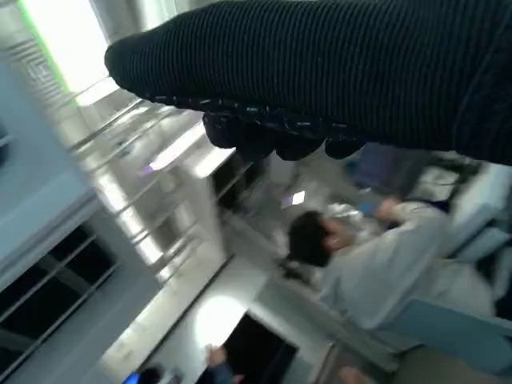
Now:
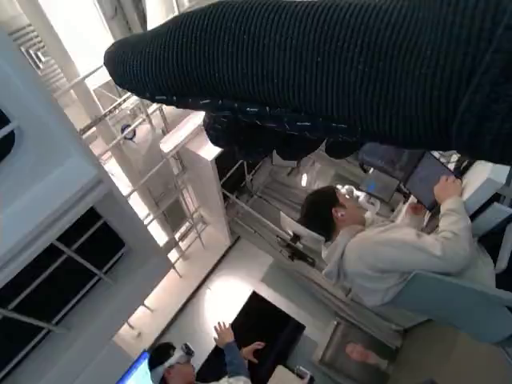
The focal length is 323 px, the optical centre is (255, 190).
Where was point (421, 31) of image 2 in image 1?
on the gripper
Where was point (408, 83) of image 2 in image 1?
on the gripper
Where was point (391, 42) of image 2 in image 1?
on the gripper
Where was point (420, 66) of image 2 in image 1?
on the gripper
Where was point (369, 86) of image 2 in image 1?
on the gripper
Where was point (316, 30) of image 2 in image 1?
on the gripper
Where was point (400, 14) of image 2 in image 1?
on the gripper
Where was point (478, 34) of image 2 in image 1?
on the gripper
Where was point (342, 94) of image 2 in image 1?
on the gripper
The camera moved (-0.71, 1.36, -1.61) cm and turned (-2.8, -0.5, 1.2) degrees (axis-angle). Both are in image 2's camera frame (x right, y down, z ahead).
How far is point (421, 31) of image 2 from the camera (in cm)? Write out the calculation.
Same point in image 1: it moves with the camera, so can't triangulate
Depth: about 5.7 cm
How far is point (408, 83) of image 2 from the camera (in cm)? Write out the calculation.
Same point in image 1: it moves with the camera, so can't triangulate
Depth: about 5.9 cm
